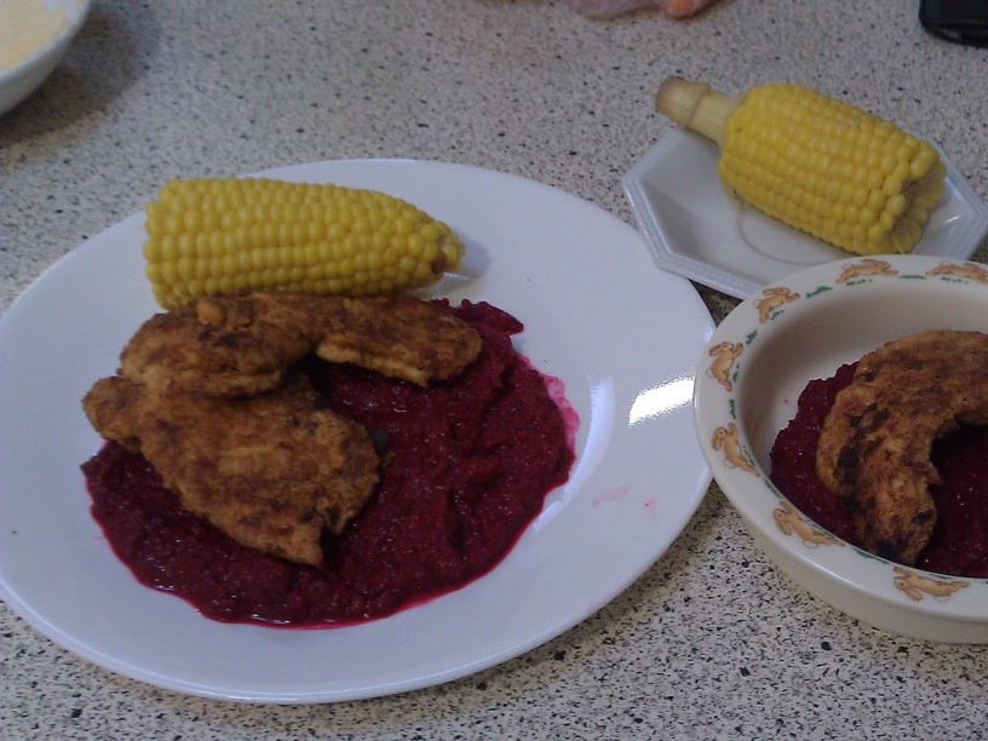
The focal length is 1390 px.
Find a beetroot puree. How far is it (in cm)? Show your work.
Location: (407, 518)
Edge pixels: (136, 574), (574, 418)
Apparent size = √((574 - 136)² + (574 - 418)²) = 465 px
Physical size ≈ 15.1 cm
Distance = focal length · physical size / apparent size = 1390 · 15.1 / 465 = 45.1 cm
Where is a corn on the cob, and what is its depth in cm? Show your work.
Location: (289, 241)
Edge pixels: (148, 235), (463, 246)
Apparent size = √((463 - 148)² + (246 - 235)²) = 315 px
Physical size ≈ 11.1 cm
Distance = focal length · physical size / apparent size = 1390 · 11.1 / 315 = 49.0 cm
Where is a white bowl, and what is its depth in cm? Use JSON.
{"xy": [947, 300], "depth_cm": 46.5}
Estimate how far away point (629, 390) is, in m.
0.49
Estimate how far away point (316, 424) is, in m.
0.45
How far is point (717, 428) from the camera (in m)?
0.42
